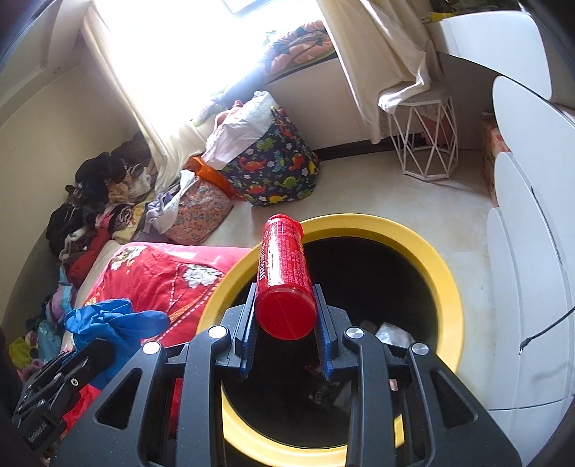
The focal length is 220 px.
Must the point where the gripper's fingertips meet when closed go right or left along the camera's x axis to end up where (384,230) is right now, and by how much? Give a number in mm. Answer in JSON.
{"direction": "right", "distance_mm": 102}

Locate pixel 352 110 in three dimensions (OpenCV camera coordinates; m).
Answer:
(0.377, -0.722, 1.076)

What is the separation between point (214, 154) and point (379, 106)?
2.843 ft

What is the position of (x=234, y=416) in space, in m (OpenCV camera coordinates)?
(-0.049, 0.168, 0.150)

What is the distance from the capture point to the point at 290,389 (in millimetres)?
294

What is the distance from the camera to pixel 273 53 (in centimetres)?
96.5

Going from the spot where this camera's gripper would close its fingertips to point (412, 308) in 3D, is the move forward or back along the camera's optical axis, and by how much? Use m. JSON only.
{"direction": "forward", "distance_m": 0.071}

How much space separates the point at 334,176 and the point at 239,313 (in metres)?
1.28

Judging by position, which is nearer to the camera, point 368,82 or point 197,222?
point 368,82

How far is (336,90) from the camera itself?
1.02m

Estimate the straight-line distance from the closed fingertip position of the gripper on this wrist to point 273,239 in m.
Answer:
0.04

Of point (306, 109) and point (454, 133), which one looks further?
point (306, 109)

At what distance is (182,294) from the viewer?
0.32 m

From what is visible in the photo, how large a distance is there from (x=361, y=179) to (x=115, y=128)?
8.876ft

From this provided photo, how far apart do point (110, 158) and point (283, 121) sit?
56.16 inches

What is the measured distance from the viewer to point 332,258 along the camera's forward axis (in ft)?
0.91

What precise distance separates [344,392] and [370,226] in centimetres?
28.4

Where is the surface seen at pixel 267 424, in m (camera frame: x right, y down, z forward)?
(-0.020, 0.202, 0.171)

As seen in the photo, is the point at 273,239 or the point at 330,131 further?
the point at 330,131

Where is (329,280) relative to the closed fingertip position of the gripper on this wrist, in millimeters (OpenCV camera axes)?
(58, 24, 164)

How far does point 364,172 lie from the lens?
1.16 m

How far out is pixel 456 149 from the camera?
0.76 meters

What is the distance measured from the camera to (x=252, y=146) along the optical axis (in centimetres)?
101.4

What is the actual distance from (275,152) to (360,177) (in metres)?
0.49

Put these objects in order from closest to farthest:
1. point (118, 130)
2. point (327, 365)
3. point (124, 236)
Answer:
point (327, 365)
point (124, 236)
point (118, 130)

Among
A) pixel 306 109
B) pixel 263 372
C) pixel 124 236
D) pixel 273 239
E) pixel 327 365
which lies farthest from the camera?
pixel 124 236

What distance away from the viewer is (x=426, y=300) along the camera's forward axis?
0.559ft
